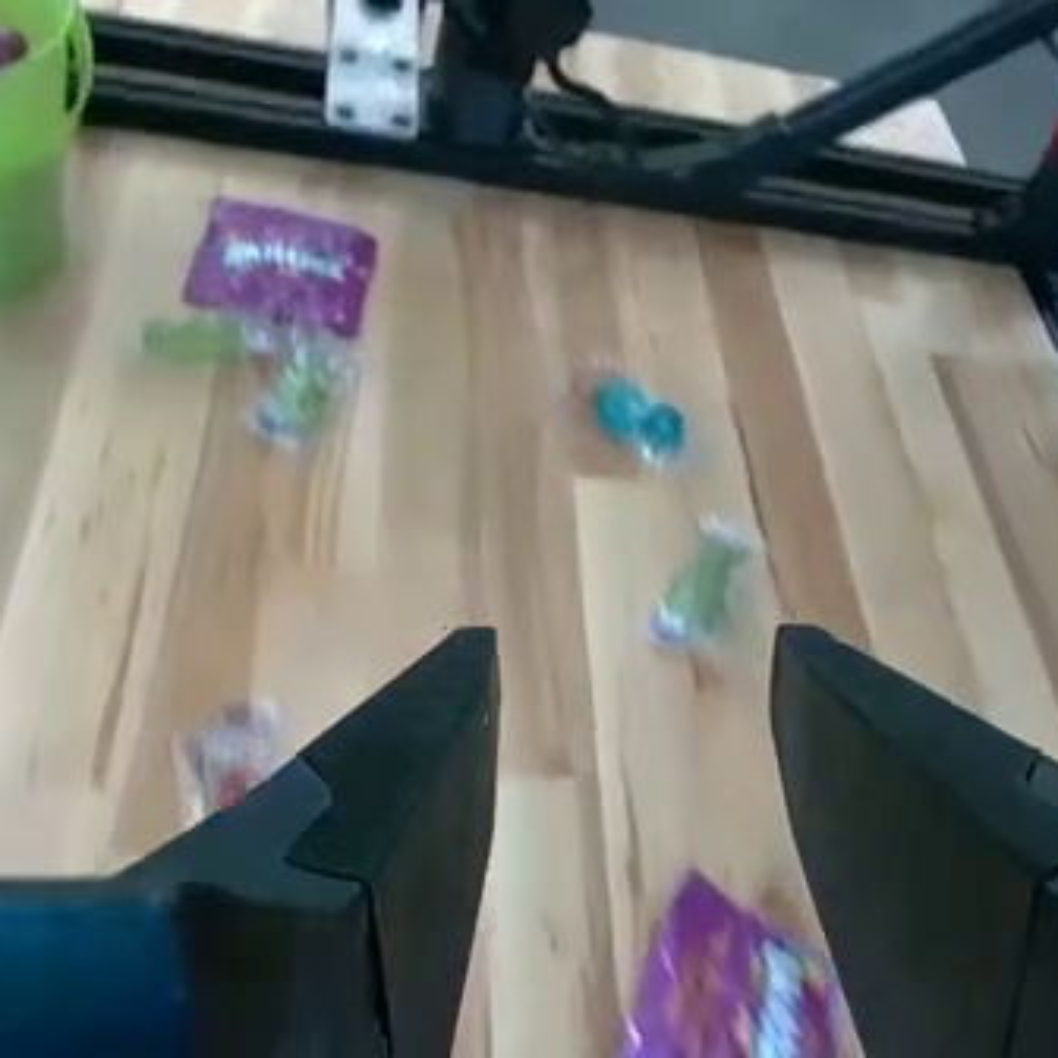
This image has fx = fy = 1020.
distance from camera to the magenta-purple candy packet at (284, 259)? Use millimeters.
503 mm

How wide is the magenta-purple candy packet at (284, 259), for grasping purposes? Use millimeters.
82 mm

